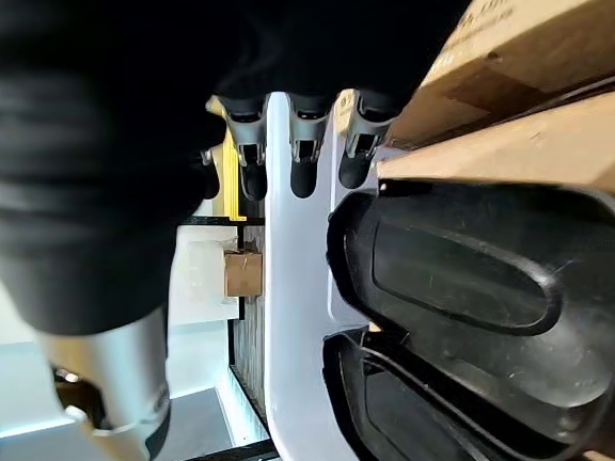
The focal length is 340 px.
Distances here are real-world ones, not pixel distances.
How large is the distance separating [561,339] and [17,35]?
8.90 inches

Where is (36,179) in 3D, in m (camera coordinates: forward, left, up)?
(0.048, 0.040, 0.007)

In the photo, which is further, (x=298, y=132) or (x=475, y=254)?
(x=475, y=254)

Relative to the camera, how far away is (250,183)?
17.8cm

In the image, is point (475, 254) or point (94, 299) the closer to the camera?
point (94, 299)

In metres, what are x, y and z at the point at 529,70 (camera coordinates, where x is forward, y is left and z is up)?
(0.209, -0.129, 0.092)

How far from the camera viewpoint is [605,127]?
0.17m

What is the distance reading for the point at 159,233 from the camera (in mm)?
63

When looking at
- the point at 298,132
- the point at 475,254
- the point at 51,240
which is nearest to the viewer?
the point at 51,240

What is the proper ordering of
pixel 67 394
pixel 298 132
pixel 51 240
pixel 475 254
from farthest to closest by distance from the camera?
pixel 475 254
pixel 298 132
pixel 67 394
pixel 51 240

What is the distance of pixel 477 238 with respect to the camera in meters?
0.22

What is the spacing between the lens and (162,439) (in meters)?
0.10

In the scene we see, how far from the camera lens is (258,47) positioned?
0.204ft

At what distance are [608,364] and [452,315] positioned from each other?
9.0cm

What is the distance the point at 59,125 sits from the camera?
0.04 meters

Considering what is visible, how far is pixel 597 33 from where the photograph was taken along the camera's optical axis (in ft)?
0.56

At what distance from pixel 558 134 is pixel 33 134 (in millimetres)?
222

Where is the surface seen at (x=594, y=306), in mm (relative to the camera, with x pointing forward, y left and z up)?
(162, -134, -36)

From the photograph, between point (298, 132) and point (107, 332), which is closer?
point (107, 332)

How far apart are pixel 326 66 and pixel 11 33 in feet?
0.18

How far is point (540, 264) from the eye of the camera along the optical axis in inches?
7.28

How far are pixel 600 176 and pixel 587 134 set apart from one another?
0.074ft

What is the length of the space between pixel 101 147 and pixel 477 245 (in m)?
0.22
